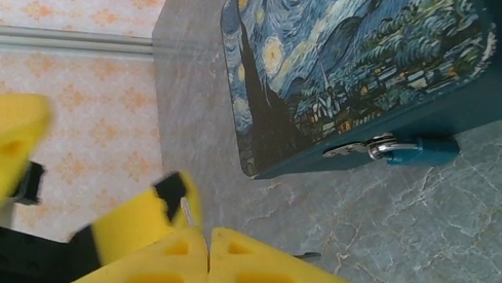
can u tell if the box at [361, 8] is left or right of gripper I'm going with right.
can u tell if the small teal padlock at [419, 151] is left or right of gripper I'm going with right.
How far would the fingers have to move in a straight line to touch the key at [187, 209]? Use millimetres. Around 65 mm, I'd say.
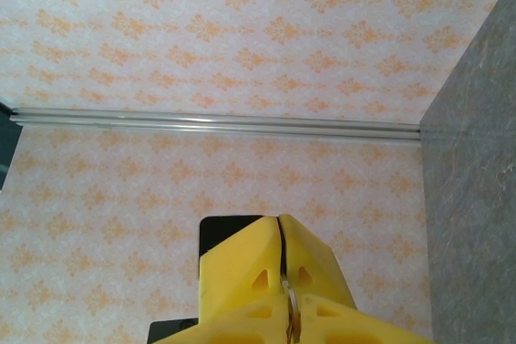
How far would the fingers have to move in a straight line to touch the key at [292, 302]? Use millimetres. Around 9 mm, I'd say.
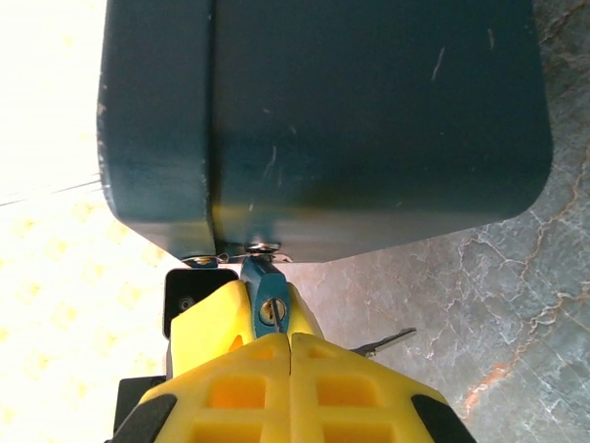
How far would the fingers have to move in a straight line to touch the dark blue box at [367, 113]? Use millimetres. Around 60 mm, I'd say.
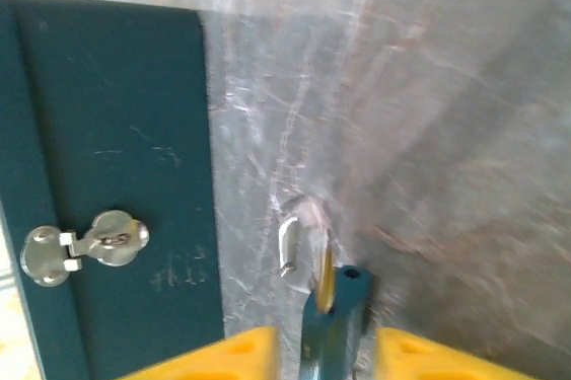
How far would the fingers have to move in a straight line to touch the blue padlock at [335, 327]? Use millimetres. Around 4 mm, I'd say.
